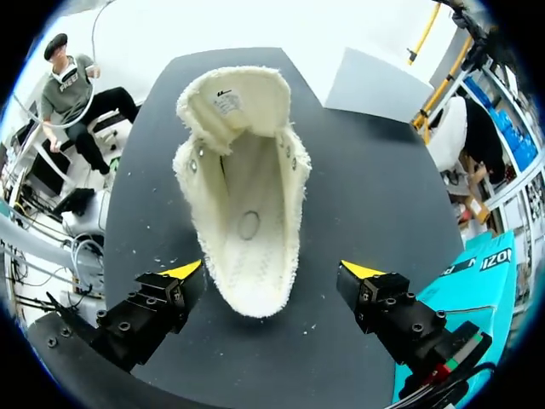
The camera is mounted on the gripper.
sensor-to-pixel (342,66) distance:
23 cm
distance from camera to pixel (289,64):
39 cm
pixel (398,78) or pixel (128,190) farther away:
pixel (398,78)
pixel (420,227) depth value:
23 cm
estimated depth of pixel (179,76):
33 cm
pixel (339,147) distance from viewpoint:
27 cm
